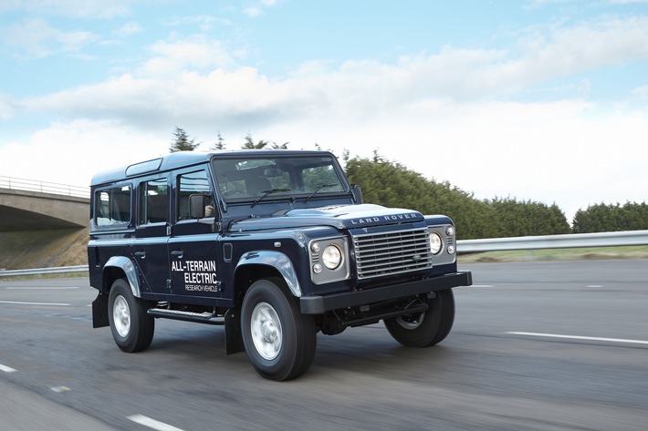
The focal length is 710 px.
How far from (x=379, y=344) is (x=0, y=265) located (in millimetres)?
54882

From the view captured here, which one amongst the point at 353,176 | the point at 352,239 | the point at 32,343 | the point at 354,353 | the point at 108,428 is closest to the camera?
the point at 108,428

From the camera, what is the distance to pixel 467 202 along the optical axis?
159ft

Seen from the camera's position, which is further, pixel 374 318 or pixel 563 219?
pixel 563 219

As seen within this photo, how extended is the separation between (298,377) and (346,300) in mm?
872

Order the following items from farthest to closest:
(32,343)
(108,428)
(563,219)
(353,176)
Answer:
(563,219), (353,176), (32,343), (108,428)

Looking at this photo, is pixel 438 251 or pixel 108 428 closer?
pixel 108 428

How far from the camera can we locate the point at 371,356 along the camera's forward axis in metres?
6.78

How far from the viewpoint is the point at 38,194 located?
50938 millimetres

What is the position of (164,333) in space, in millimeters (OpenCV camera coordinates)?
(-2210, 1634, 9836)

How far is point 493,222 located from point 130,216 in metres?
48.0

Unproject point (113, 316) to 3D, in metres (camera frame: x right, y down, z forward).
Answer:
(-2.57, 1.24, 8.65)

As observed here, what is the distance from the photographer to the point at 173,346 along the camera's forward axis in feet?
28.2

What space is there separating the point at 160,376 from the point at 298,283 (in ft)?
6.58

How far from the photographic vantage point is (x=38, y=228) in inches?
2269

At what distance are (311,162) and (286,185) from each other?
1.74 ft

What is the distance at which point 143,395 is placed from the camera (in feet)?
19.4

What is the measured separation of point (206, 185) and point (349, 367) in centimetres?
229

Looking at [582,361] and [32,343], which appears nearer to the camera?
[582,361]

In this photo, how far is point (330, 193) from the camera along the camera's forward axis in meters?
7.54

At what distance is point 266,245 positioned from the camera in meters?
6.00

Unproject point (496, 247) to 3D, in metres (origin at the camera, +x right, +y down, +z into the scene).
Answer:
(4.47, 0.83, 18.41)

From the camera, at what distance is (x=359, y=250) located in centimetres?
582
